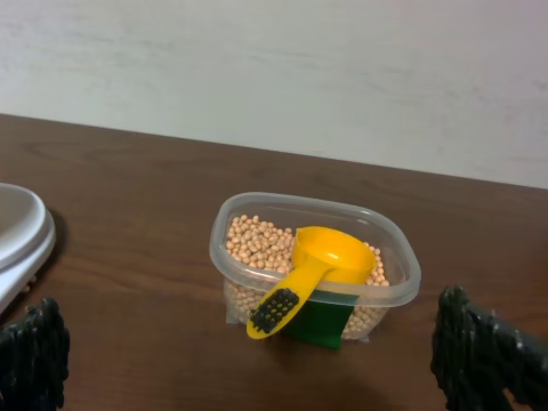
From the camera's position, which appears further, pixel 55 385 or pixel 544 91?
pixel 544 91

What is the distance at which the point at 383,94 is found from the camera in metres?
0.581

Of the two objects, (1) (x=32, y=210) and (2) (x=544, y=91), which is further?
(2) (x=544, y=91)

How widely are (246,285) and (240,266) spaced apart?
0.014 meters

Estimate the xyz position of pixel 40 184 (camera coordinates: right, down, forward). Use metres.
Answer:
(-0.289, -0.026, 0.432)

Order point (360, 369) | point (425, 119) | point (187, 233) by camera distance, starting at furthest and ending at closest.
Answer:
1. point (425, 119)
2. point (187, 233)
3. point (360, 369)

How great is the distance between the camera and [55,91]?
562 mm

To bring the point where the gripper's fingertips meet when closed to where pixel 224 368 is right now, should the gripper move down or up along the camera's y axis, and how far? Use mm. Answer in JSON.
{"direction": "down", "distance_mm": 86}

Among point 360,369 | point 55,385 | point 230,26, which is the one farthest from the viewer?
point 230,26

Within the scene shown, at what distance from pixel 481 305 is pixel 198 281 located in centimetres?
27.7

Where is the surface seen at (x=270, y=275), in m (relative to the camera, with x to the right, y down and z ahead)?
(-0.003, 0.048, 0.252)

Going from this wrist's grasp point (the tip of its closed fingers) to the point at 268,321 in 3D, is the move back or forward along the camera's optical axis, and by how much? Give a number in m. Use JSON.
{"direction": "forward", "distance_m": 0.113}

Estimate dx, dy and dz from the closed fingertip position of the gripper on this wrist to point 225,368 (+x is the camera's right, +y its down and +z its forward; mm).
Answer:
(-28, 86, 176)

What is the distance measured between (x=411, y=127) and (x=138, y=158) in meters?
0.428

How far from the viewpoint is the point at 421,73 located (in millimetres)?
567

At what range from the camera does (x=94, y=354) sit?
0.853ft

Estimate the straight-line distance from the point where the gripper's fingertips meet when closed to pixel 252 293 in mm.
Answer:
179

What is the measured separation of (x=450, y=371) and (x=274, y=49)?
1.738 feet

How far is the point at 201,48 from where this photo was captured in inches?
21.17

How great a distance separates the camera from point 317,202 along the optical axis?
35.0 centimetres

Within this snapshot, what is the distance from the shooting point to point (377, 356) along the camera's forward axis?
30.3 centimetres

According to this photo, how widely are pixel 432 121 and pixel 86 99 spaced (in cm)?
55.3

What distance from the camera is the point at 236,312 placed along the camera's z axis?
29.7cm

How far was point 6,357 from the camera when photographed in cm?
7.0

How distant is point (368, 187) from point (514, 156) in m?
0.274

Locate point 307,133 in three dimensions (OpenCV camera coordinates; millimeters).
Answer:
(53, -118, 610)

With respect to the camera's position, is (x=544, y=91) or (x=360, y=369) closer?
(x=360, y=369)
